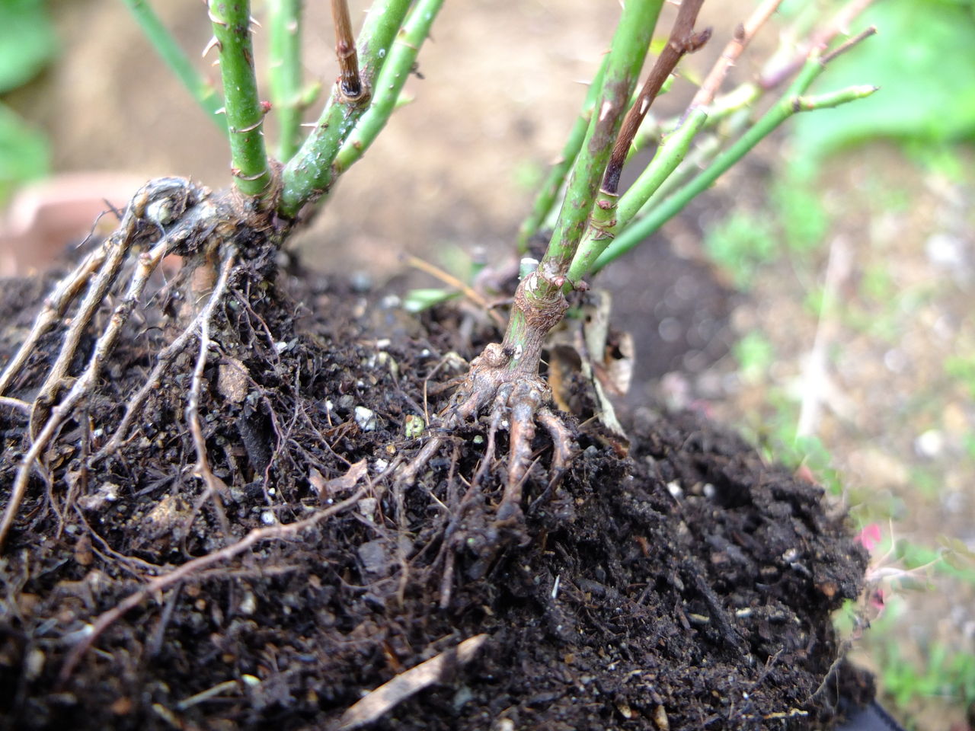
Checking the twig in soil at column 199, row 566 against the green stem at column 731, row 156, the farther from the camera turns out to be the green stem.
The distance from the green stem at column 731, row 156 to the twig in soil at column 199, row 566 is 185 millimeters.
